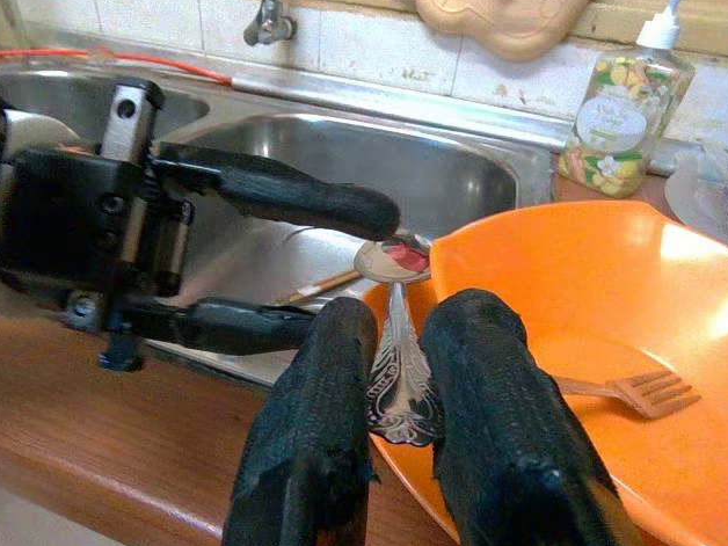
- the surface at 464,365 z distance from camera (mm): 75
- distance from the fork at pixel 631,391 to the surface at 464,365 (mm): 188
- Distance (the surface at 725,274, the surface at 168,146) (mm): 271
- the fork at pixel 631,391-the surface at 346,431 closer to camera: surface at 346,431
